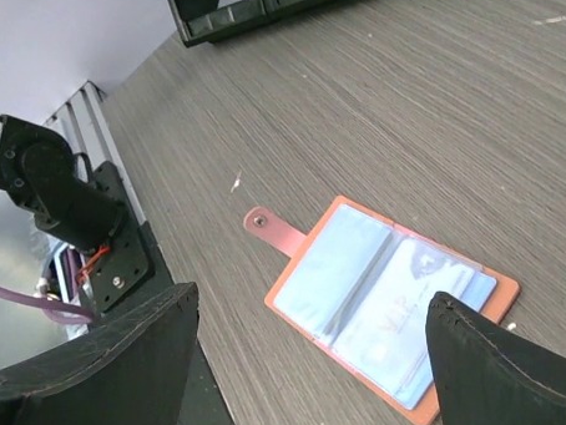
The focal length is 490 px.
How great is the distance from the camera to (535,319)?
0.269 meters

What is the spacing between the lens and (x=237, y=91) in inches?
21.05

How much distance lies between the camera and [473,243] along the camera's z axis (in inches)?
12.25

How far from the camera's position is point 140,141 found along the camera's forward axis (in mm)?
593

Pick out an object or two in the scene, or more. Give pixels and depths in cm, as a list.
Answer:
- pale credit card [400, 314]: 30.6 cm

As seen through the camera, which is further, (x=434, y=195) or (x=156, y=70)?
(x=156, y=70)

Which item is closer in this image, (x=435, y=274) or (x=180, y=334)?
(x=180, y=334)

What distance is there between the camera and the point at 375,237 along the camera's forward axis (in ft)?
1.129

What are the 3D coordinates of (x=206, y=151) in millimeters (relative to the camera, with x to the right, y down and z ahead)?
(-78, -62, 514)

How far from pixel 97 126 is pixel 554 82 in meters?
0.546

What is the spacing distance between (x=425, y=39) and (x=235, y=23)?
22.0 cm

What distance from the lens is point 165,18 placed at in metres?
0.714

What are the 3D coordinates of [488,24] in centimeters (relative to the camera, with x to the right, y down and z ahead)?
(16.6, -15.3, 39.2)

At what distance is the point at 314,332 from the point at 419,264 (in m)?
0.086

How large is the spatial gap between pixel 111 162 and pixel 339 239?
1.140ft

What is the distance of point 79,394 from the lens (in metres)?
0.078

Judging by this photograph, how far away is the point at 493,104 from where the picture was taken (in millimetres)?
353

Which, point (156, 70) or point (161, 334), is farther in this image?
point (156, 70)
